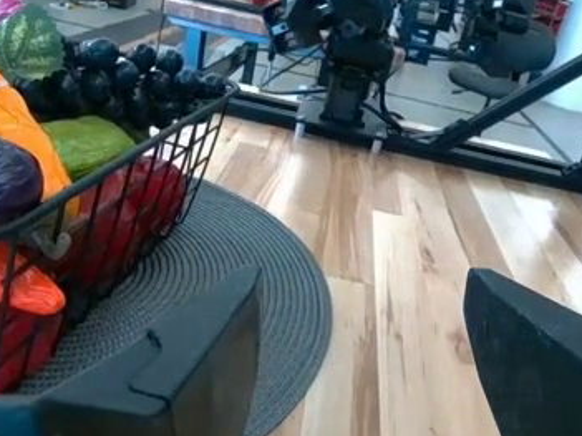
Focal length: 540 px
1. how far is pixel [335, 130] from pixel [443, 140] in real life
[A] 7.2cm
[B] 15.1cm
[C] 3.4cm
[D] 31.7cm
[B]
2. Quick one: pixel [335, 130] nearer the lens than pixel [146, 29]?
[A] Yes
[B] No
[A]
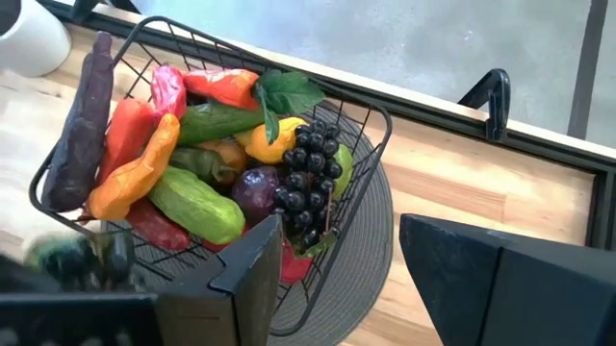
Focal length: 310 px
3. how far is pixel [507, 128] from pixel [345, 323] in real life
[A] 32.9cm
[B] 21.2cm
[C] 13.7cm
[A]
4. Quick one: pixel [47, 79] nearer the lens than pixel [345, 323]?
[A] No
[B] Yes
[A]
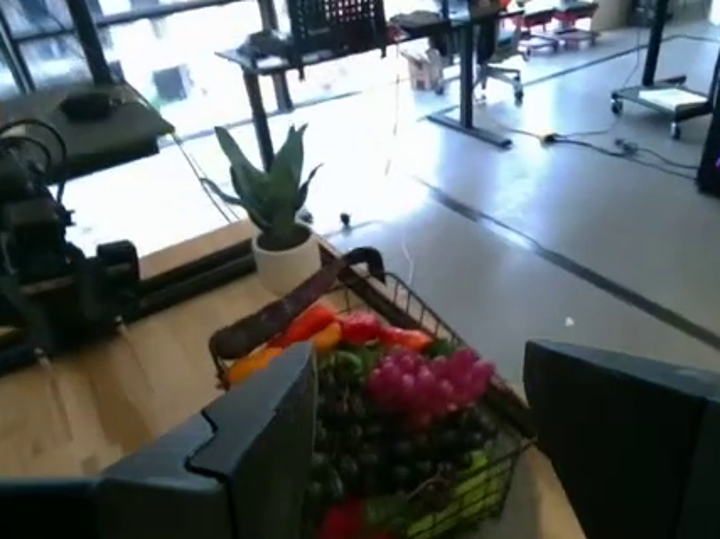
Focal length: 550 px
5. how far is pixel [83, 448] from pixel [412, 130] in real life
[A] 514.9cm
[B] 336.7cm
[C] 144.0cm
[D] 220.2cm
[B]
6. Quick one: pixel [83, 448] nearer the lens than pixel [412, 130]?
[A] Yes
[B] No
[A]
